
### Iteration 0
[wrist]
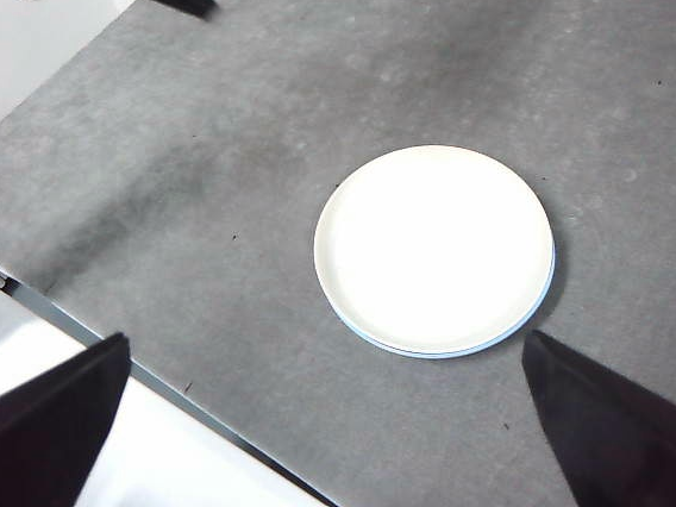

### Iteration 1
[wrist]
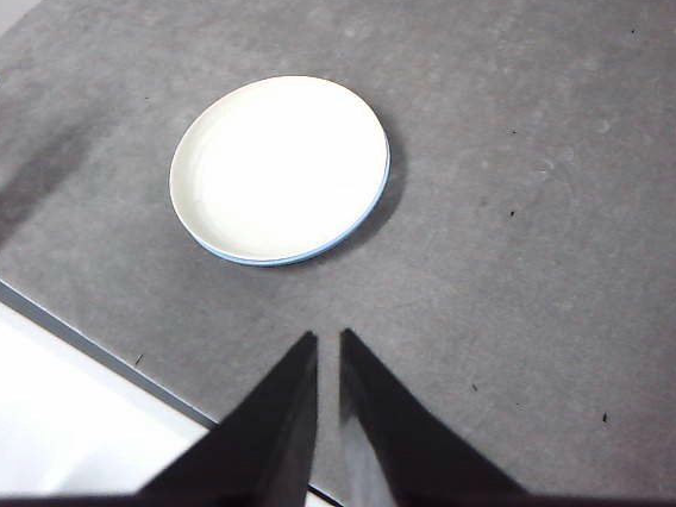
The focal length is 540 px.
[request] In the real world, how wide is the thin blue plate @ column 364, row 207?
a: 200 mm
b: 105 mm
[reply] a
